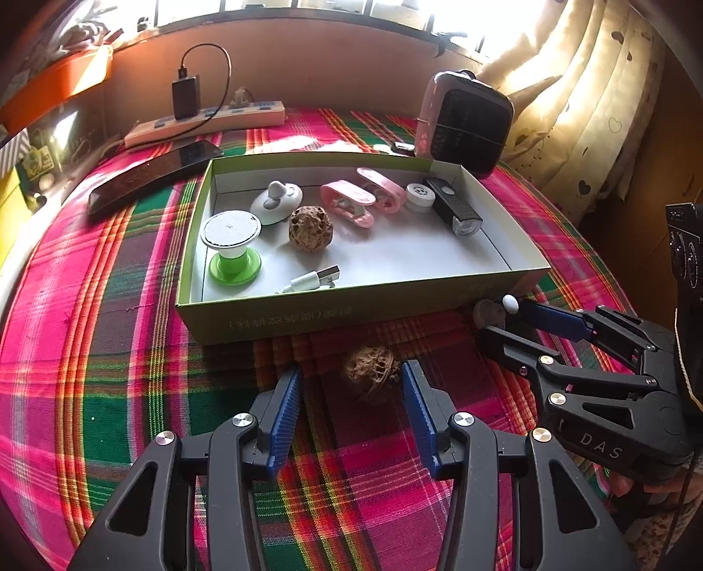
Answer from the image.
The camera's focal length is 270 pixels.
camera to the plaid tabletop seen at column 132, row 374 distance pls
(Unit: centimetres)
~10.7 centimetres
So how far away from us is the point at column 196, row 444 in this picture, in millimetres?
~67 millimetres
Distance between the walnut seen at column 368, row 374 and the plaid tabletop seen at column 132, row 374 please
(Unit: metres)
~0.126 metres
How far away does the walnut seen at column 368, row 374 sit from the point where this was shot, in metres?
~0.111 metres
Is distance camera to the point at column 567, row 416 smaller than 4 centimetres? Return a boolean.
false
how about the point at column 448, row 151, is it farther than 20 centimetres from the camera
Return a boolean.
true
